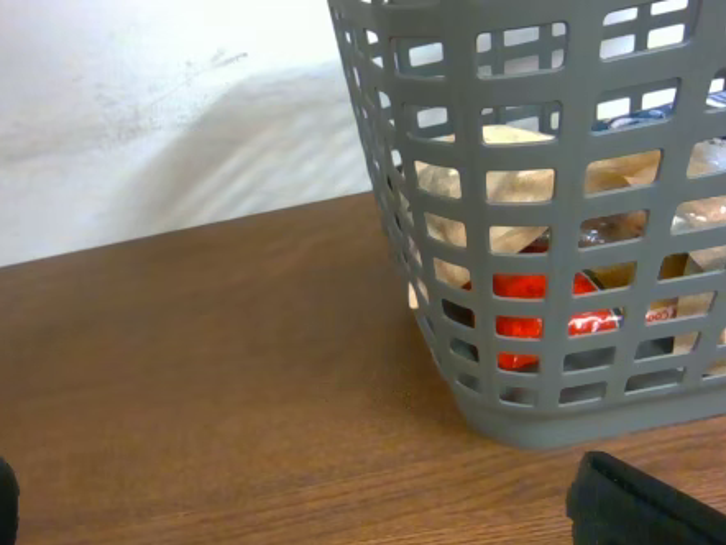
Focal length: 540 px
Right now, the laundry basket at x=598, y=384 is 23.1 cm from the gripper tips.
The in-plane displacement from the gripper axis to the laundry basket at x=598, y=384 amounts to 14.8 cm to the right and 8.8 cm down.
